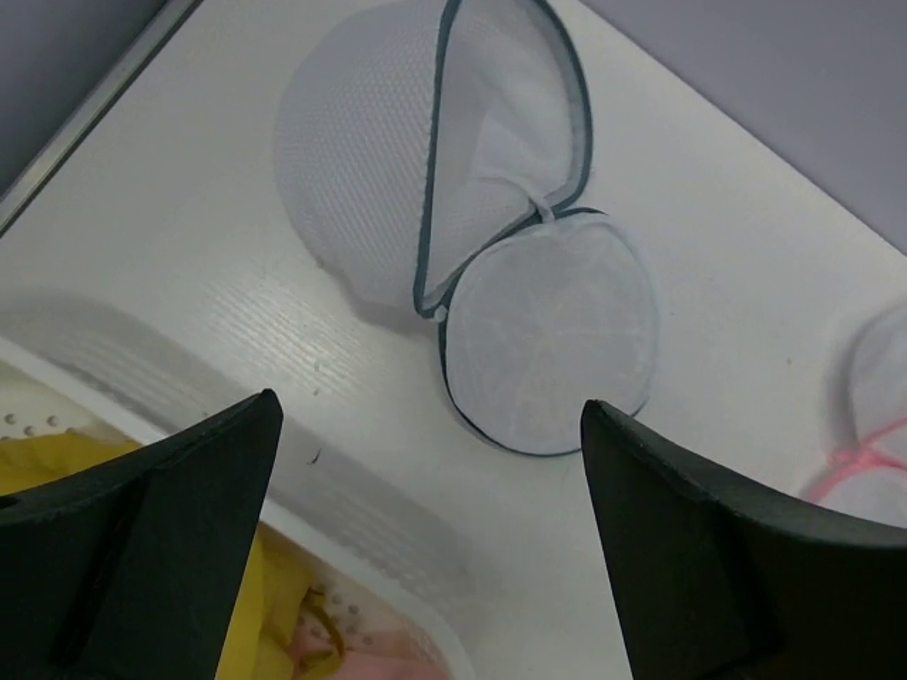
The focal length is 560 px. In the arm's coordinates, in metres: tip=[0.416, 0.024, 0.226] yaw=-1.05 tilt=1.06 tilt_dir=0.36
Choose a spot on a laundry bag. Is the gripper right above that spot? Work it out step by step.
Laundry bag: at (546, 333)
Going straight down, the gripper lands at: (356, 421)
Offset right in the image ~ 0.119 m
Offset up in the image ~ 0.059 m
Image right, in the arm's axes = (cos(yaw), sin(yaw)) = (cos(-1.05), sin(-1.05)) = (0.498, -0.867)
Image up, in the arm's axes = (-sin(yaw), cos(yaw)) = (0.867, 0.498)
Move = offset right * image right + offset up * image up = 0.119 * (0.498, -0.867) + 0.059 * (0.867, 0.498) = (0.110, -0.074) m
Target = tip + move = (0.416, 0.024) + (0.110, -0.074) = (0.526, -0.050) m
Length of the move = sqrt(0.110**2 + (-0.074)**2) = 0.133 m
Lined up (within 0.02 m)? 0.133 >= 0.02, so no
